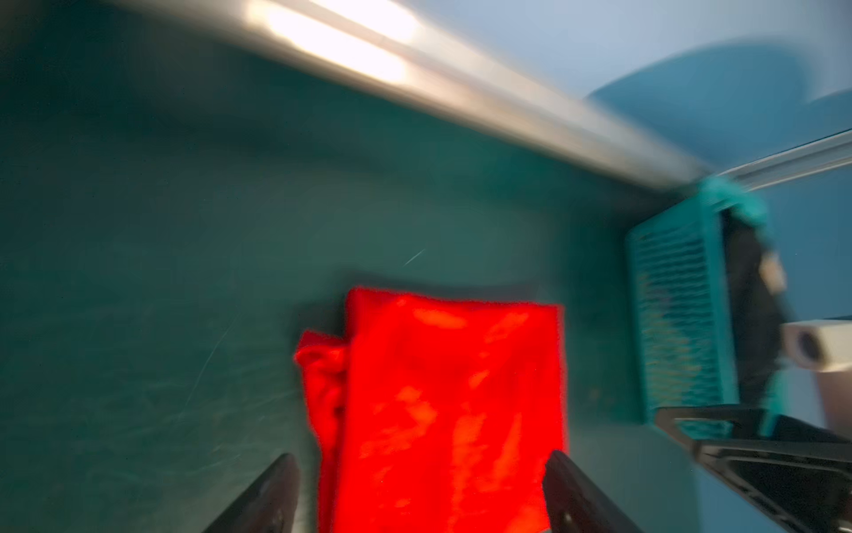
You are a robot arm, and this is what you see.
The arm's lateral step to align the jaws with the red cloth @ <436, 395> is 1.2 centimetres right.
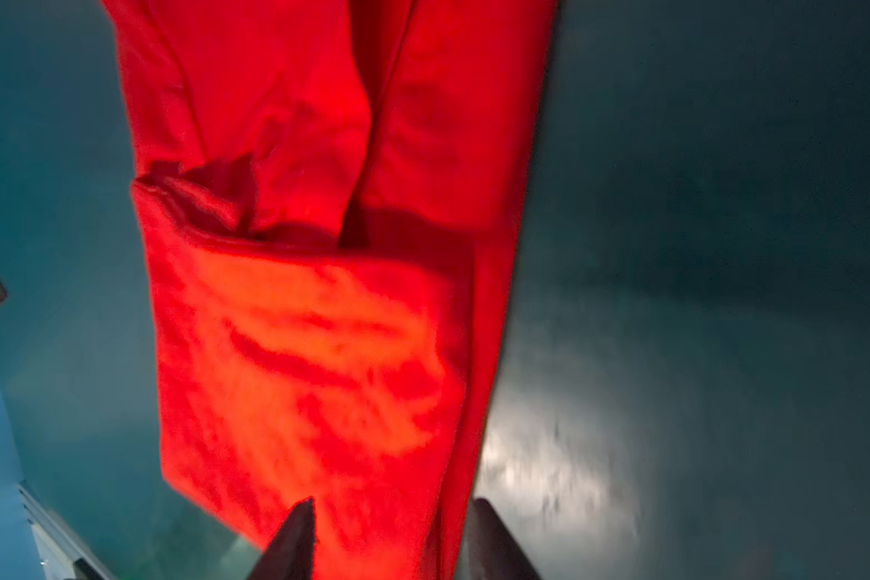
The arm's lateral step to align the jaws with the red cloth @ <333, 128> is 1.7 centimetres left.
